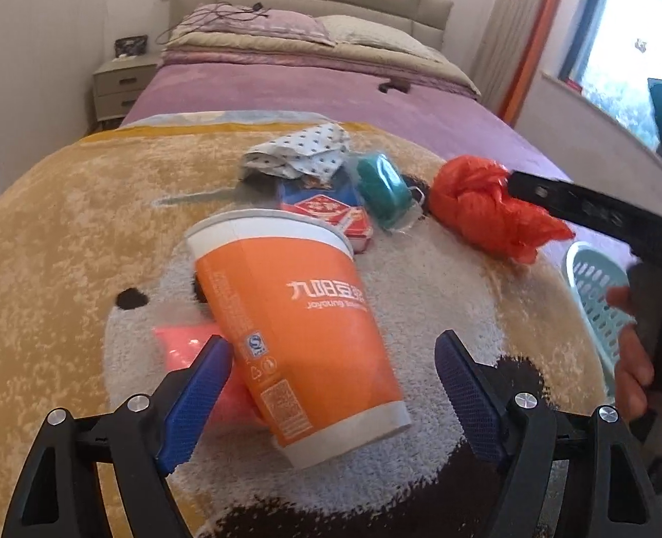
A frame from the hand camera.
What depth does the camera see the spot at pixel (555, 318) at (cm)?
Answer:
It's 21.5 cm away.
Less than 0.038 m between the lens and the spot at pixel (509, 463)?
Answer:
No.
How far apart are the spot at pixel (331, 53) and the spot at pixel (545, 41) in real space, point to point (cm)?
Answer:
163.7 cm
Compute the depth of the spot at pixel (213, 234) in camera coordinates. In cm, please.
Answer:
13.2 cm, roughly.
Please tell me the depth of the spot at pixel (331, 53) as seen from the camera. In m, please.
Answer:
Depth: 1.239 m.
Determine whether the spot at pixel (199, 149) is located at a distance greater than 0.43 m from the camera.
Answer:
No.
